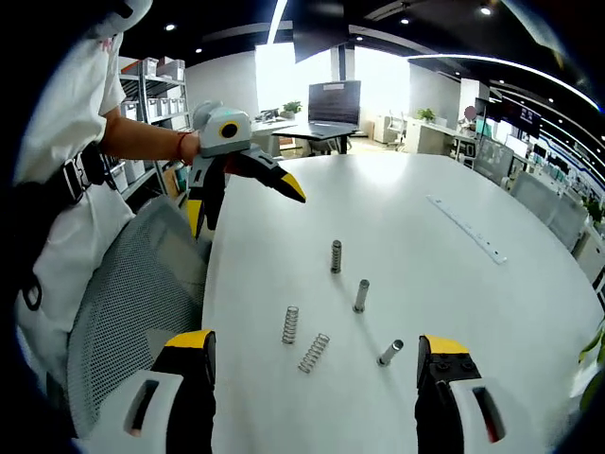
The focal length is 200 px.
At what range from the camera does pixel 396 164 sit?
0.735 metres

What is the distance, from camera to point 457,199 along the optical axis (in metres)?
0.510

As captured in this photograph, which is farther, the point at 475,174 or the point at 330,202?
the point at 475,174

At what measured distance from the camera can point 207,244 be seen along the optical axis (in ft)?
1.283

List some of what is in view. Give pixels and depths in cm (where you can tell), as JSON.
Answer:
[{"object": "loose springs", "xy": [290, 324], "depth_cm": 24.9}, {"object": "grey mesh chair", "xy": [133, 285]}]

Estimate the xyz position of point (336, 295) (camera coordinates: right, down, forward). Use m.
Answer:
(0.035, 0.078, 0.284)

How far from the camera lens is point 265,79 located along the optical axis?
291.8 cm

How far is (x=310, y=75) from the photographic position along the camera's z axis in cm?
303.3

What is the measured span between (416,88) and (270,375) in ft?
18.765

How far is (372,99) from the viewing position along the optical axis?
11.655 ft

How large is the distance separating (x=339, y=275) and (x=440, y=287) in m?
0.173

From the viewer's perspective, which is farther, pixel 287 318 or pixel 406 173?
pixel 406 173

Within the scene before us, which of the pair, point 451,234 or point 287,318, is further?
point 451,234

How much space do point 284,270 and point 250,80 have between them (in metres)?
4.245

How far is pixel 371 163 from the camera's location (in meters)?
0.735

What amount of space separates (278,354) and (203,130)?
0.997 ft

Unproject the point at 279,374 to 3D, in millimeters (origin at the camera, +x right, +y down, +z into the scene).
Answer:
(-38, 155, 198)

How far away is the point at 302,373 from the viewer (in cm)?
19.9
